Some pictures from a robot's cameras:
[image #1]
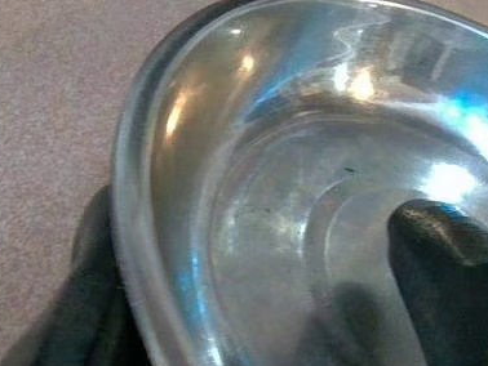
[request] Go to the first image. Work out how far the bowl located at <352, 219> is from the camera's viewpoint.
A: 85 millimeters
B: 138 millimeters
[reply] B: 138 millimeters
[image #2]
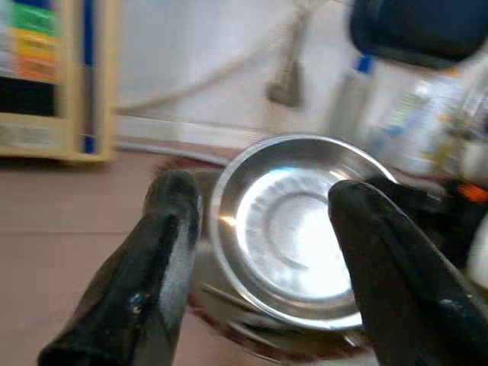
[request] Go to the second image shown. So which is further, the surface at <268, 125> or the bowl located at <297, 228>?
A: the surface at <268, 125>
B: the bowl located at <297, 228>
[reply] A: the surface at <268, 125>
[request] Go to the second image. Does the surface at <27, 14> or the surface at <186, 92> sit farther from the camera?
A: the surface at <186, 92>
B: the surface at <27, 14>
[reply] A: the surface at <186, 92>
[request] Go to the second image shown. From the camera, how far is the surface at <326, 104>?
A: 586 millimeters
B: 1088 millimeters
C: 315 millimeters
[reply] A: 586 millimeters
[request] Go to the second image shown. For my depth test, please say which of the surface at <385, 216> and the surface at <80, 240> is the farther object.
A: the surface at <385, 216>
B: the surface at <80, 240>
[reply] B: the surface at <80, 240>
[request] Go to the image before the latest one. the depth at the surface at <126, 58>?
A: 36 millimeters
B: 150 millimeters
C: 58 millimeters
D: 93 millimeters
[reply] B: 150 millimeters
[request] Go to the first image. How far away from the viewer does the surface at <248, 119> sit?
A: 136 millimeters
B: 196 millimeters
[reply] A: 136 millimeters
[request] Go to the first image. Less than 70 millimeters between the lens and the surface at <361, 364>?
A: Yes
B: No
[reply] B: No
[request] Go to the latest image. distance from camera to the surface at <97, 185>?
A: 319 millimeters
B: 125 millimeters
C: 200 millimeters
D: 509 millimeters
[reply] A: 319 millimeters
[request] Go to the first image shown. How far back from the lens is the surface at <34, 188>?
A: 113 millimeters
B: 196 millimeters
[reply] A: 113 millimeters
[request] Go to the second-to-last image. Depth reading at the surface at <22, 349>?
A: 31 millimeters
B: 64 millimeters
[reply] B: 64 millimeters
